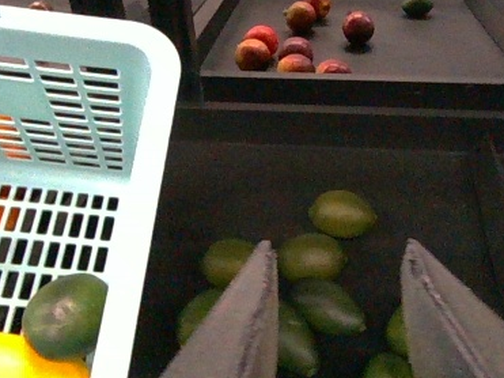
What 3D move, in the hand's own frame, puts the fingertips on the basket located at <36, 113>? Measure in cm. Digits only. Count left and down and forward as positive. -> +19.6, +12.1, +28.3
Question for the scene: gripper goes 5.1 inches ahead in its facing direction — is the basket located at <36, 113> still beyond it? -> Yes.
